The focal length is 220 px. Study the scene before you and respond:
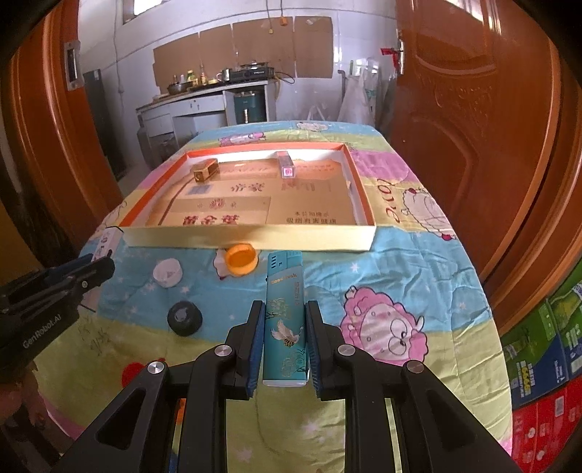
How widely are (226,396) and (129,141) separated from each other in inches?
121.79

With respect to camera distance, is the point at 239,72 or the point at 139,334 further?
the point at 239,72

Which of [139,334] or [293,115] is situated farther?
[293,115]

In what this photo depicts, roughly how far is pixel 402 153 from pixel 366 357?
103.9 centimetres

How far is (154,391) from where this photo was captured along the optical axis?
0.160ft

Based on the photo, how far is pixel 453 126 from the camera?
0.455 m

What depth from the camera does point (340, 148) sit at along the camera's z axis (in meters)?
0.355

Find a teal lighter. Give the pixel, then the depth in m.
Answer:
(284, 320), 0.110 m

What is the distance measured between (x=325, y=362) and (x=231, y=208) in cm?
23.9

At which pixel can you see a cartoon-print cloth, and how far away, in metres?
(400, 262), 0.206 metres

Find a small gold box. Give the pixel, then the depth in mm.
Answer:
(205,170), 335 mm

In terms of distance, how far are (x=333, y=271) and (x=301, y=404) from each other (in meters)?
0.117

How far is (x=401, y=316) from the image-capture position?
0.543 feet

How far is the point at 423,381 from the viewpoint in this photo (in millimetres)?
53

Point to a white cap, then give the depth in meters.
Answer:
[167,272], 0.199 meters

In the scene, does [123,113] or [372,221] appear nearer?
[372,221]

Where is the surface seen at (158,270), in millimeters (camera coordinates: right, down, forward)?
(-130, 22, 201)

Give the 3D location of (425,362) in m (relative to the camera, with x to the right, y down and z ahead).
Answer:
(0.108, 0.089, 0.134)

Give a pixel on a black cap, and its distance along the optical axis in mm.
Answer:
(184, 317), 164 mm

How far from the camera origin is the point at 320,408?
4.76 inches

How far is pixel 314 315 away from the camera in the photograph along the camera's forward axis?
102 mm

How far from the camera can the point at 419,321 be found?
0.160 meters

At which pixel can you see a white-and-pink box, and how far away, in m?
[286,165], 0.312 m
